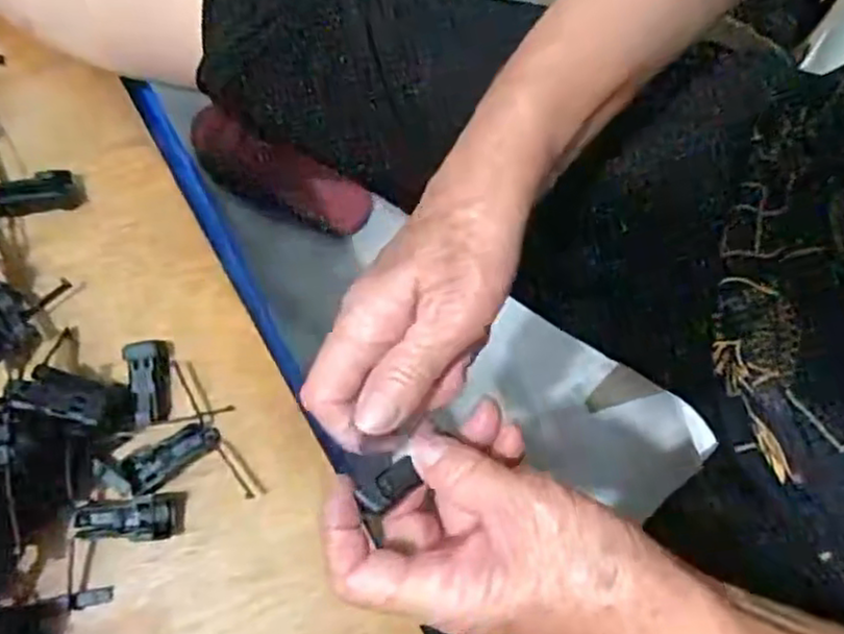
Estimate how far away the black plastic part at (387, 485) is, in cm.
28.3
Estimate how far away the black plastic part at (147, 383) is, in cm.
39.1
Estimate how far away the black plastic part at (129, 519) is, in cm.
36.4
